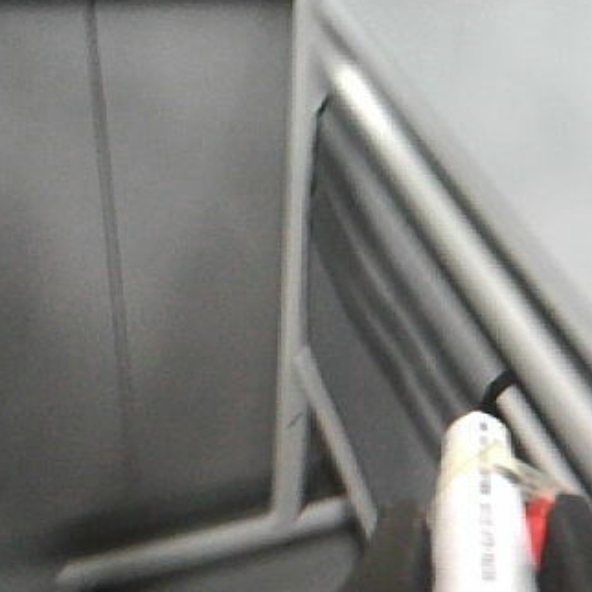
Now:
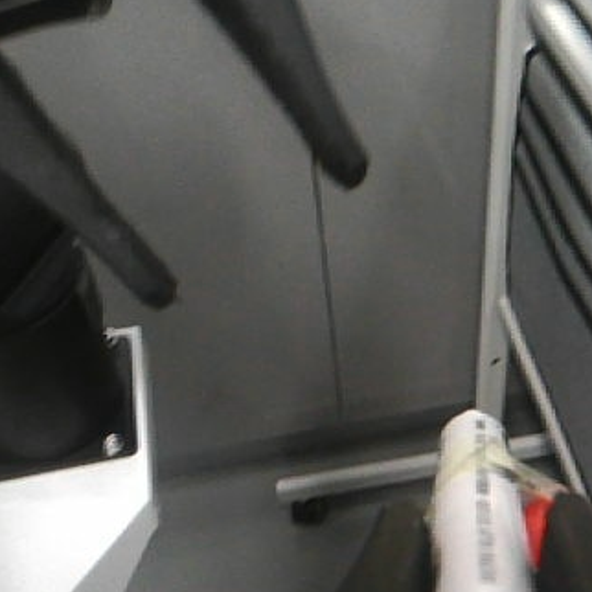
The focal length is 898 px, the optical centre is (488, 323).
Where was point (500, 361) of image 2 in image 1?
[299, 419]
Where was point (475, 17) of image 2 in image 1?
[264, 87]
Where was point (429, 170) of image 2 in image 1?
[223, 233]
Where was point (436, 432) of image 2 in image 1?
[237, 510]
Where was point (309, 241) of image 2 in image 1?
[98, 306]
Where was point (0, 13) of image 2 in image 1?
moved
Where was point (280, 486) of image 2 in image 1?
[63, 575]
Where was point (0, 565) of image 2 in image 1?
out of view
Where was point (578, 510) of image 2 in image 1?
on the gripper
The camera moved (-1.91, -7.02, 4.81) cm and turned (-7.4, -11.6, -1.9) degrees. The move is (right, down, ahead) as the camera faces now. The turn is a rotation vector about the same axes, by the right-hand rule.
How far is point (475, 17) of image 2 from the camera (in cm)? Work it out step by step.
In image 1: (264, 87)
Lens distortion: small
Corrected for the turn = (264, 87) rotated by (7.4, 11.6, 1.9) degrees = (455, -38)
Parallax in y = -38 - 17 = -55 px
Pixels from centre = -38 - 323 = -361 px
Depth = (focal length * move down - pixels from centre * move ahead) / parallax = (898 * (-7.02) - (-361) * 4.81) / (-55) = (-6303.96 - (-1736.41)) / (-55) = -4567.55 / (-55) = 83.0 cm
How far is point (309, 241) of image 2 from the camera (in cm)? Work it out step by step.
In image 1: (98, 306)
Lens distortion: small
Corrected for the turn = (98, 306) rotated by (7.4, 11.6, 1.9) degrees = (299, 184)
Parallax in y = 184 - 241 = -57 px
Pixels from centre = 184 - 323 = -139 px
Depth = (focal length * move down - pixels from centre * move ahead) / parallax = (898 * (-7.02) - (-139) * 4.81) / (-57) = (-6303.96 - (-668.59)) / (-57) = -5635.37 / (-57) = 98.9 cm
